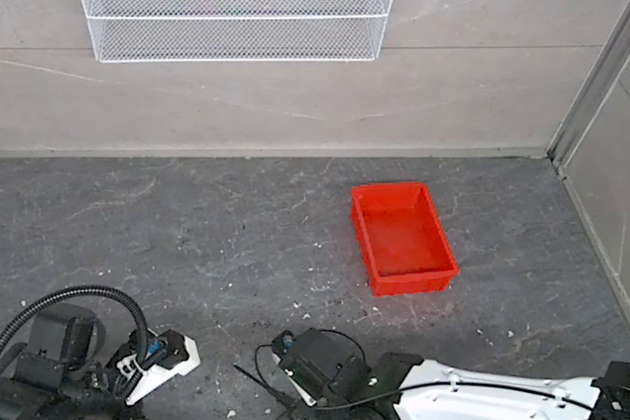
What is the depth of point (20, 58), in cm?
110.4
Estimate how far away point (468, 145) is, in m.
1.265
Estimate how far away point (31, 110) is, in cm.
119.7
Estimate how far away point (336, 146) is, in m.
1.265
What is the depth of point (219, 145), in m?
1.253
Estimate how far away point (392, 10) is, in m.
0.893
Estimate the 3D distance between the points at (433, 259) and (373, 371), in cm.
46.2
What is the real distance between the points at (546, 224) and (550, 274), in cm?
11.2
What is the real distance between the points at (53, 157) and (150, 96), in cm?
23.3
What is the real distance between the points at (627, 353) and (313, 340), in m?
0.591
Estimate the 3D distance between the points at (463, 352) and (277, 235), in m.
0.352
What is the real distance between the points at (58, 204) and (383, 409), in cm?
73.3
